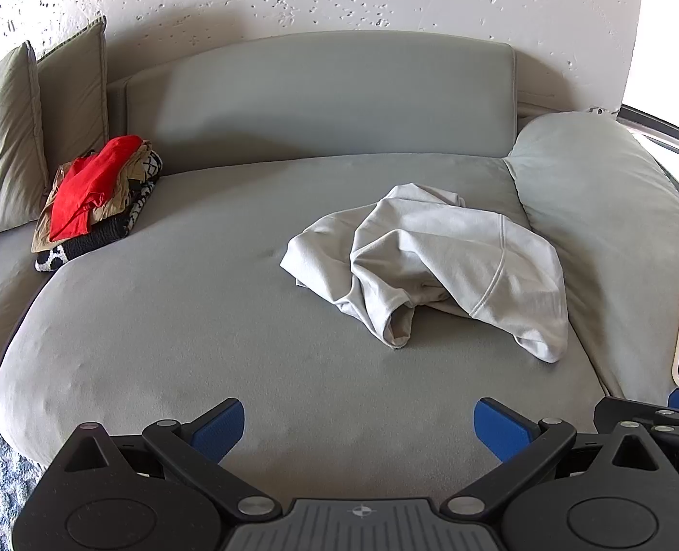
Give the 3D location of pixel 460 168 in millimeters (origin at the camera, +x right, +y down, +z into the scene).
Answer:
(216, -199, 605)

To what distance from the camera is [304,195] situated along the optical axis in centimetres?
56.4

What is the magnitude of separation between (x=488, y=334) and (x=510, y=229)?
0.457ft

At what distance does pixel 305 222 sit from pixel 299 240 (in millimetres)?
99

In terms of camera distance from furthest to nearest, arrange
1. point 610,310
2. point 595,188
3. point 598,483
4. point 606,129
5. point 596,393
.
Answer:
1. point 606,129
2. point 595,188
3. point 610,310
4. point 596,393
5. point 598,483

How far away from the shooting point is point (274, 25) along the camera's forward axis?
683 millimetres

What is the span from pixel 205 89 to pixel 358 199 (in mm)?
484

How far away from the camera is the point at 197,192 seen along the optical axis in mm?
616

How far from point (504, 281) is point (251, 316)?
256mm

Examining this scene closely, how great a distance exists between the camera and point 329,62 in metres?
0.646

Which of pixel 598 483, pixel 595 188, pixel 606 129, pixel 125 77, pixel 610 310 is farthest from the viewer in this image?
pixel 125 77

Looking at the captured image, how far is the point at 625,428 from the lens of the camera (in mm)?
70

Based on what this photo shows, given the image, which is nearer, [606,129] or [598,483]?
[598,483]

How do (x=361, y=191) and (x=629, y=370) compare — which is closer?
(x=629, y=370)

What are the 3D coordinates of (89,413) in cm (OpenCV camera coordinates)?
(-26.3, 13.3, 28.5)

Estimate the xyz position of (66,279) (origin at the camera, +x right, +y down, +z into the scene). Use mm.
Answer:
(-461, -9, 476)

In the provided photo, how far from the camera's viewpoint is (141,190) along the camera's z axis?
61.7cm

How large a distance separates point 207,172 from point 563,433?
73.3cm

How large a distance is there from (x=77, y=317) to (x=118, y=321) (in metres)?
0.090

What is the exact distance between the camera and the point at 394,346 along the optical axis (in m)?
0.317

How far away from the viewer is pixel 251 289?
398mm

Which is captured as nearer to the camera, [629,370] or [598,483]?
[598,483]

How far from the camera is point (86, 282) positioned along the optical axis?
0.461m
